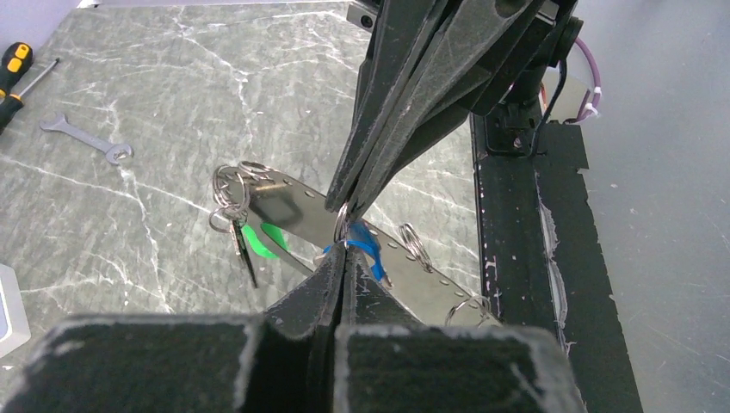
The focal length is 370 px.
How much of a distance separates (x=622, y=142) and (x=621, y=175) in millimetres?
49

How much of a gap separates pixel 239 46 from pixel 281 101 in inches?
6.12

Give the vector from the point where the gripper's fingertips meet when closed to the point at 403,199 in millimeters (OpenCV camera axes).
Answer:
(50, -28, 271)

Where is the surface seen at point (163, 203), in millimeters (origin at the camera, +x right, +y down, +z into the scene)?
(-241, -6, 442)

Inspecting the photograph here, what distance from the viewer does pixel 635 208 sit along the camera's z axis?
0.39 metres

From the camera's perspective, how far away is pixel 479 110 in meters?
0.17

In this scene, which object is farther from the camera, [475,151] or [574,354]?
[475,151]

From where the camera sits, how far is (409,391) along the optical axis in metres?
0.03

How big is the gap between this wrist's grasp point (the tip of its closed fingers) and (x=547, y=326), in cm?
27.2

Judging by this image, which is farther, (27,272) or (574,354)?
(27,272)

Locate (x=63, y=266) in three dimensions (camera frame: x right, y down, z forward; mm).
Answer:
(-335, 64, 409)

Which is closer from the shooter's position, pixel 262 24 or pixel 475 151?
pixel 475 151

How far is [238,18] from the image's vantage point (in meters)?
0.62

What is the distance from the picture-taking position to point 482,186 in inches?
16.50

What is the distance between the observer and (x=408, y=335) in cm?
3.3

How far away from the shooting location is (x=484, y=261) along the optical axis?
377 mm

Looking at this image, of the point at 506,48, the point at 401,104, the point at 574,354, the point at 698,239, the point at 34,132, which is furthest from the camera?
the point at 34,132

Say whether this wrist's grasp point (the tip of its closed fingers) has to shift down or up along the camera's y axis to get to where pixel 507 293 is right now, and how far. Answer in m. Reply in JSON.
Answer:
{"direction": "down", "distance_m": 0.064}

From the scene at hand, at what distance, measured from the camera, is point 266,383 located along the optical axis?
0.04 meters

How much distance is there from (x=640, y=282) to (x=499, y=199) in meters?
0.15

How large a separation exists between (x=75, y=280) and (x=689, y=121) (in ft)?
2.39

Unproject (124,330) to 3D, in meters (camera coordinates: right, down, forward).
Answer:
(-0.022, 0.011, 0.033)

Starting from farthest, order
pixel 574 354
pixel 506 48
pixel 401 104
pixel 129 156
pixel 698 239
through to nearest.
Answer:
pixel 129 156 → pixel 698 239 → pixel 574 354 → pixel 506 48 → pixel 401 104

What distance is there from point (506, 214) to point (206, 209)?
339 mm

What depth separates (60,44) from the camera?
24.58 inches

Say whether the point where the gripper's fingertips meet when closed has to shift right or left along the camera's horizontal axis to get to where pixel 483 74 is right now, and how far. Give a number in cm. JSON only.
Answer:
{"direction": "right", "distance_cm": 5.2}

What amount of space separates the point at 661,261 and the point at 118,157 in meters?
0.64
